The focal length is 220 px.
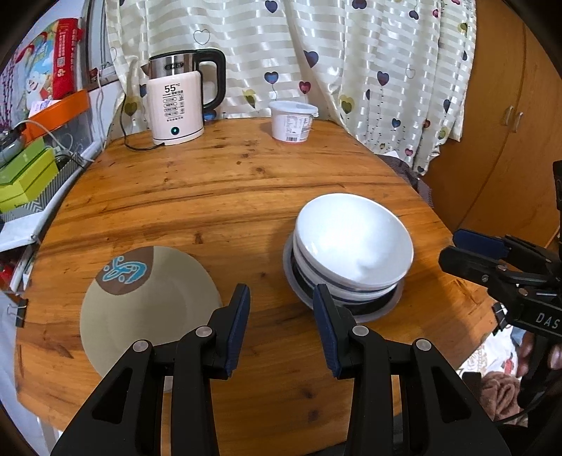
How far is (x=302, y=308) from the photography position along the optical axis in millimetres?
209

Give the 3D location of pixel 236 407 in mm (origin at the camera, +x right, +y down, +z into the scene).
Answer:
(-36, 145, 136)

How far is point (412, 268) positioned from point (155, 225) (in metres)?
0.360

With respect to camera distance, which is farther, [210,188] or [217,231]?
[210,188]

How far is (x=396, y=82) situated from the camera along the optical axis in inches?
24.88

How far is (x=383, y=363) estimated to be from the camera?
0.057 meters

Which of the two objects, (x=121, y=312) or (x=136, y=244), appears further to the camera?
(x=136, y=244)

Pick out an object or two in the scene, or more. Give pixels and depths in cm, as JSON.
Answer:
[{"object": "grey plate", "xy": [382, 312], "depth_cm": 16.7}, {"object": "round wooden table", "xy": [217, 196], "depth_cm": 31.8}, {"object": "beige plates", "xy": [147, 309], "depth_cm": 16.6}]

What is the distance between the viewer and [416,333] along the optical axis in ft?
0.621

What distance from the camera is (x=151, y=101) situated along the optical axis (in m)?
0.368

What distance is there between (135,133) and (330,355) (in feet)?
2.507

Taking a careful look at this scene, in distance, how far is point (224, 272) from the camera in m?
0.229

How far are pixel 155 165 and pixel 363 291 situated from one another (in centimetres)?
43.5

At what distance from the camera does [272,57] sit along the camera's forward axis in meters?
0.514

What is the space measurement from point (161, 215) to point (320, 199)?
0.737ft

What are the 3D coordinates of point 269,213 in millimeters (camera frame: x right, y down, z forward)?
(-14, -30, 301)

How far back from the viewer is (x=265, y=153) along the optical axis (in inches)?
16.93
